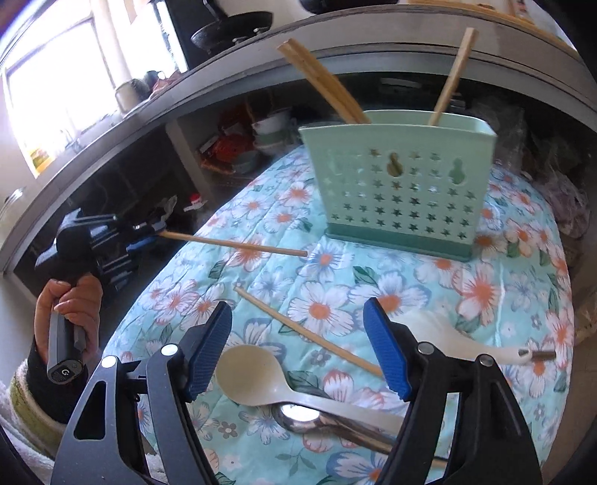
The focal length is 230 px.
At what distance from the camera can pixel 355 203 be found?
0.24 m

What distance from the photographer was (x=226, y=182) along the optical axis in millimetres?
880

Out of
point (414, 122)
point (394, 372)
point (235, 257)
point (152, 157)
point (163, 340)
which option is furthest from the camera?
point (152, 157)

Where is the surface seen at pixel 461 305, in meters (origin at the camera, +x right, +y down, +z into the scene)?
(0.158, 0.056, 0.171)

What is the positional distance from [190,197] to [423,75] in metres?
0.98

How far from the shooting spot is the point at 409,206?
20.7 centimetres

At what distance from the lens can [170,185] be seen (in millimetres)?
1335

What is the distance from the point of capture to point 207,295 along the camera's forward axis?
26.1cm

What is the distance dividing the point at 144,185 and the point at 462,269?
1467mm

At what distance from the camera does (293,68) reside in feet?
1.19

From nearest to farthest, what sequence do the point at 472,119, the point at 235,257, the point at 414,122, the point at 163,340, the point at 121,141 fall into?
the point at 472,119 < the point at 414,122 < the point at 163,340 < the point at 235,257 < the point at 121,141

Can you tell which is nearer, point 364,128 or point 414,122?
point 364,128

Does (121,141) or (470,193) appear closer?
(470,193)

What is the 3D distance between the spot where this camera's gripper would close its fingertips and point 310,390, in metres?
0.09

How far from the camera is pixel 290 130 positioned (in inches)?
28.34

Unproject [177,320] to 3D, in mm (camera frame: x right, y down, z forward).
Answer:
(-145, 90, 244)

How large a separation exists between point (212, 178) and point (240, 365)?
2.885 ft

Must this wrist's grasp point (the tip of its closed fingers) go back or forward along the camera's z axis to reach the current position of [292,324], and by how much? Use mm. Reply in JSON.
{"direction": "forward", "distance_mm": 83}

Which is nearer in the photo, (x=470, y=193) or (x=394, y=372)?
(x=394, y=372)

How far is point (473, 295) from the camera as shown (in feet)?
0.56

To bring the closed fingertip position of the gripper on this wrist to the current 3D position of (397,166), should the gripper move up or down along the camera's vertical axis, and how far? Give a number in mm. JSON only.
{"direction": "up", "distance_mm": 109}

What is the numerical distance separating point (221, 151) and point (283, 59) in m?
0.59

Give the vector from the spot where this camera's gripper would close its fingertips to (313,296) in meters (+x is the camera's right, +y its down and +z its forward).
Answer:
(0.017, 0.014, 0.099)

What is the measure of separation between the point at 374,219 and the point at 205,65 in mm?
525

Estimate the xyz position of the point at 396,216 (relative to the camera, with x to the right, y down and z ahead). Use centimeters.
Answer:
(10.6, -3.2, 22.4)

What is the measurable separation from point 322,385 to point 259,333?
0.08 meters

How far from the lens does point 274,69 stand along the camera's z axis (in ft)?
1.24
